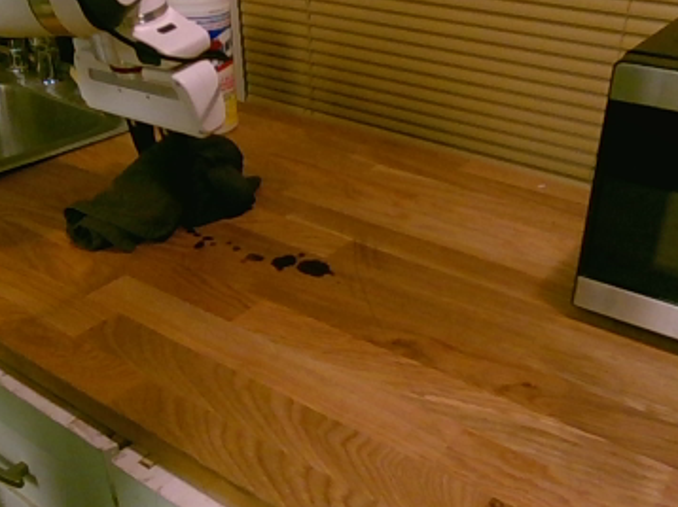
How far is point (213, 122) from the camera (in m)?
0.774
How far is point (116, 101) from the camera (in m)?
0.833
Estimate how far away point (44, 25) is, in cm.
65.3
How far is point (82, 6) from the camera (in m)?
0.630
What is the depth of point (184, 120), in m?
0.779
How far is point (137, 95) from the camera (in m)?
0.805
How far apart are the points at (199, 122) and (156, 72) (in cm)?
6.3
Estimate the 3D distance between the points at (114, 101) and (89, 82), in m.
0.039
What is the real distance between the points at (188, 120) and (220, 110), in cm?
3.5
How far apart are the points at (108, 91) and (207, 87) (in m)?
0.144
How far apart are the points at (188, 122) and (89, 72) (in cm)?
15.2
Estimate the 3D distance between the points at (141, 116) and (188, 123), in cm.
7.6
